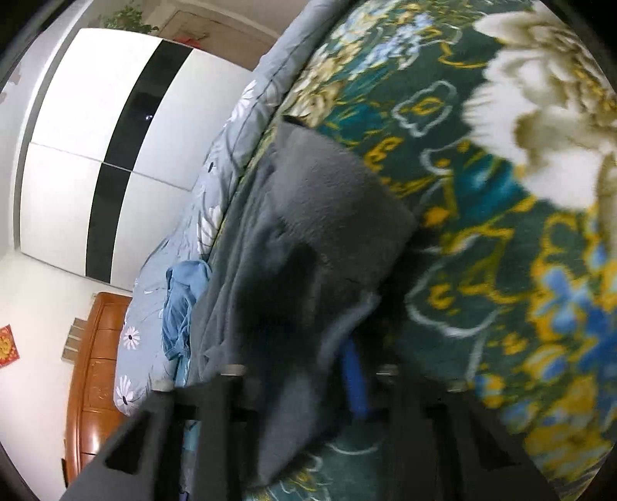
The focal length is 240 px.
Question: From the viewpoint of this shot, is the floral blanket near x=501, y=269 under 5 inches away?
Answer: Yes

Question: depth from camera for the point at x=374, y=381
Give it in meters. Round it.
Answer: 0.07 meters

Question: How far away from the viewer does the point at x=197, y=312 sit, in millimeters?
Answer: 366 millimeters

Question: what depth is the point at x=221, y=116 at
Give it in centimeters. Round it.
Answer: 140 centimeters

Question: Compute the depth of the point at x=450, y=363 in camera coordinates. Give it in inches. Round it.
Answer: 3 inches

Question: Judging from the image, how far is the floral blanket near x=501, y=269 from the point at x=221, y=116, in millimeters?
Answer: 1856 millimeters

